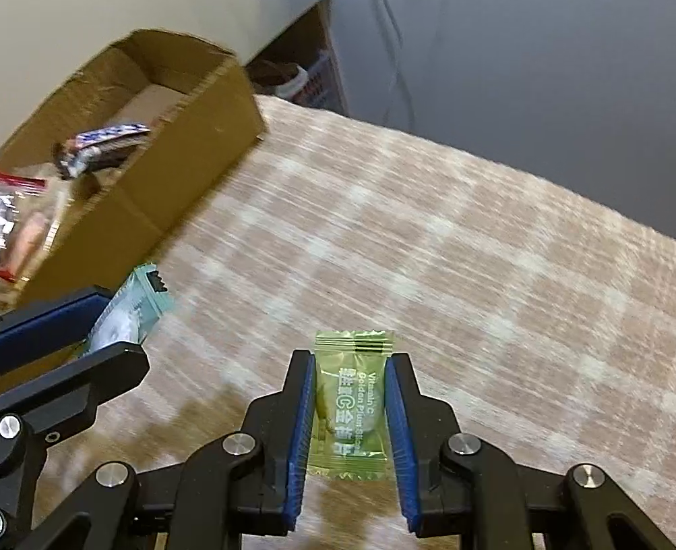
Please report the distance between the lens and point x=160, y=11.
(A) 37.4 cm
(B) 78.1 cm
A
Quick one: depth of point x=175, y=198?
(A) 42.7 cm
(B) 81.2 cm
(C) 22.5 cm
C
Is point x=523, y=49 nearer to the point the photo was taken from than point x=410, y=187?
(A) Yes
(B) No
B
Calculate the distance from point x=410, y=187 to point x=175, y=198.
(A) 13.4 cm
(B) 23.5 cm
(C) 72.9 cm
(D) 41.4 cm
A
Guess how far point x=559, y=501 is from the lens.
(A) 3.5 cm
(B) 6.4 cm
B
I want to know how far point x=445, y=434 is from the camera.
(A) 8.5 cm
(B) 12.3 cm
A
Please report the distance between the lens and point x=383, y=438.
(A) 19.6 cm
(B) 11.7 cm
B
